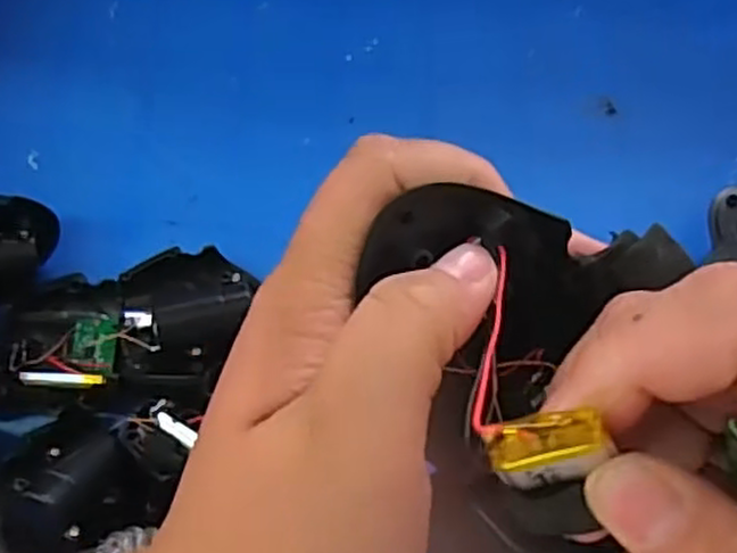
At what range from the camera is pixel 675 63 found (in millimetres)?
378

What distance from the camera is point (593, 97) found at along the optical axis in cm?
37.0

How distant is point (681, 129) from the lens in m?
0.370

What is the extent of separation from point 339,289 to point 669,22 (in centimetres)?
28.8

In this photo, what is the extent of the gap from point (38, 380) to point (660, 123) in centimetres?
28.5

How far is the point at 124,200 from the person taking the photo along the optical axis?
0.346 metres

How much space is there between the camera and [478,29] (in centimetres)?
37.7

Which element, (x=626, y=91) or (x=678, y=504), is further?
(x=626, y=91)

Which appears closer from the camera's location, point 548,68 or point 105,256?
point 105,256

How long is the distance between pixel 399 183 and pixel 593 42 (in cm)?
24.6

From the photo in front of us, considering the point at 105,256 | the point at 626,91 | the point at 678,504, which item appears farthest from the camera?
the point at 626,91

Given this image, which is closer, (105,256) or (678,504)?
(678,504)

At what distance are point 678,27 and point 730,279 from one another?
11.33 inches

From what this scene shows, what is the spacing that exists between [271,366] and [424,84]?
0.241m

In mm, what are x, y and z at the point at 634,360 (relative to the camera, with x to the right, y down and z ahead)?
(42, 13, 136)

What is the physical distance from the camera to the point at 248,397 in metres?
0.157

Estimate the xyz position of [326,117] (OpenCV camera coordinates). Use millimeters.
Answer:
(-19, -72, 361)

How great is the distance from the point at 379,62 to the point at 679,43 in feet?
0.456

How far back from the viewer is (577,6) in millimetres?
379

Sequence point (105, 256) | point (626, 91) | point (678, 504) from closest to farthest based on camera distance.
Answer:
point (678, 504), point (105, 256), point (626, 91)

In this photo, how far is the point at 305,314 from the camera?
0.163m

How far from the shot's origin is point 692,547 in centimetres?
13.7

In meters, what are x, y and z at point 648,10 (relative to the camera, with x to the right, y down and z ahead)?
(0.131, -0.126, 0.382)
